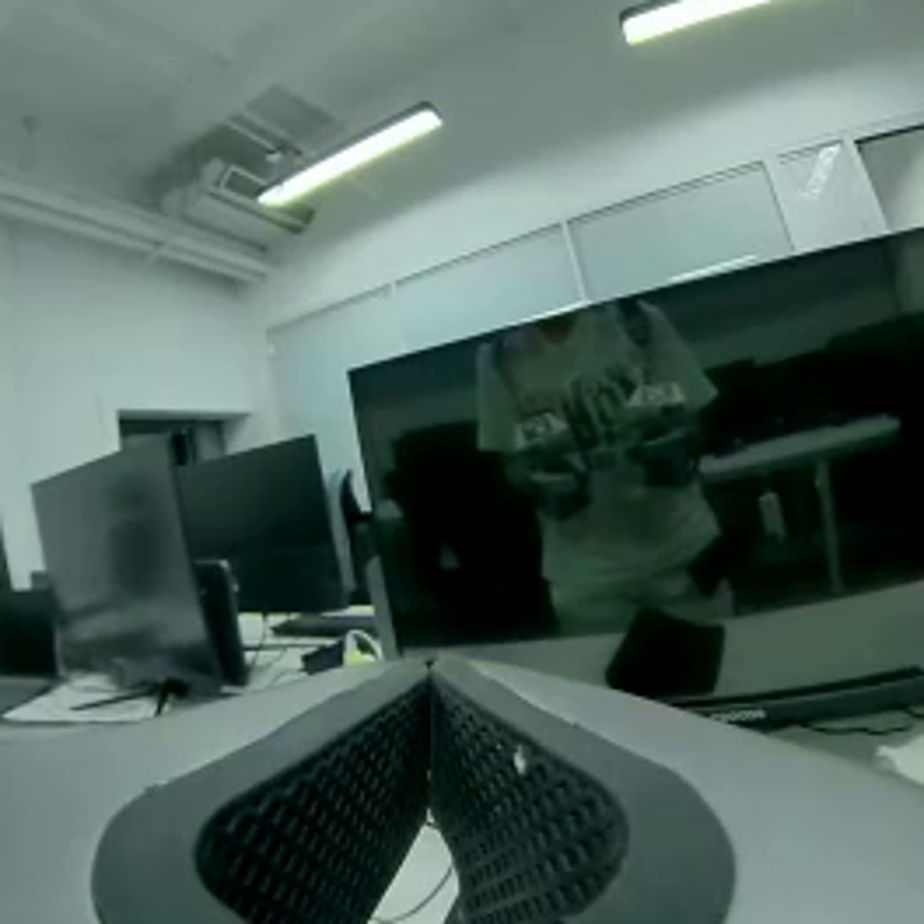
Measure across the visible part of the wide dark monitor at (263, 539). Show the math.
Physical size: about 34.7 cm
Opposite edges: (244, 453), (279, 611)
Size in the image = sqrt((279 - 244)^2 + (611 - 453)^2) = 162 px
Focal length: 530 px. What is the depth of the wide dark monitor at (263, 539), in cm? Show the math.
Distance from the camera = focal length * physical size / size in the image = 530 * 34.7 / 162 = 113.5 cm
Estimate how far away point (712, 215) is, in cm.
257.1
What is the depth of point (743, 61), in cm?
241.9
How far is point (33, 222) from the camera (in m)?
2.689
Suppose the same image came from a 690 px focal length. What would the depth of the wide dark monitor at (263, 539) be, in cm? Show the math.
Distance from the camera = focal length * physical size / size in the image = 690 * 34.7 / 162 = 147.8 cm
